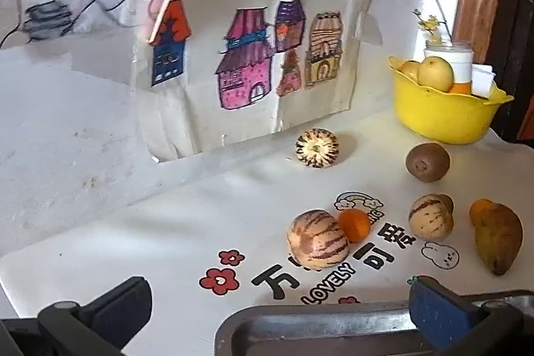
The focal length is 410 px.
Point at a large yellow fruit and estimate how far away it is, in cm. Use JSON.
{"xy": [435, 72], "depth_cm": 53.3}
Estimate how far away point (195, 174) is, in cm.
44.0
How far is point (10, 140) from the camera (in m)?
0.274
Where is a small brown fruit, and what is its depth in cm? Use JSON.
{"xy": [429, 163], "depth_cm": 48.3}
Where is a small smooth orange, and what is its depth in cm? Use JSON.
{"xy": [359, 229], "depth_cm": 37.4}
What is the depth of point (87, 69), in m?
0.304
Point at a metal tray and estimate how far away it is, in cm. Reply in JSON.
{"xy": [329, 347], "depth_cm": 26.9}
